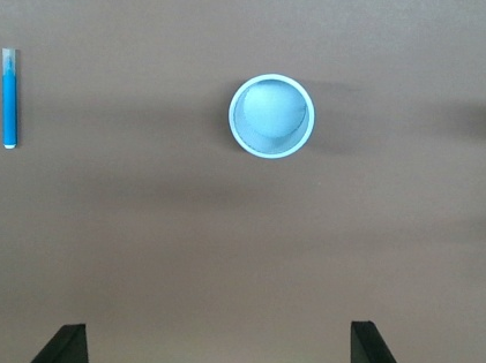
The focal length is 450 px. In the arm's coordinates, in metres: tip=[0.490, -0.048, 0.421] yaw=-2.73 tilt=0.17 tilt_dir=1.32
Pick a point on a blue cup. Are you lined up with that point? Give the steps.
Blue cup: at (273, 115)
Spot straight below the gripper: (273, 132)
Offset right in the picture ≈ 0.001 m
Offset up in the picture ≈ 0.022 m
Picture right, in the arm's axes = (cos(yaw), sin(yaw)) = (cos(-2.73), sin(-2.73)) = (-0.916, -0.400)
Picture up, in the arm's axes = (-sin(yaw), cos(yaw)) = (0.400, -0.916)
Move = offset right * picture right + offset up * picture up = 0.001 * (-0.916, -0.400) + 0.022 * (0.400, -0.916) = (0.008, -0.021) m
Target = tip + move = (0.490, -0.048) + (0.008, -0.021) = (0.498, -0.069) m
Length of the move = sqrt(0.008^2 + (-0.021)^2) = 0.022 m
Lined up (within 0.02 m)? 0.022 >= 0.02, so no
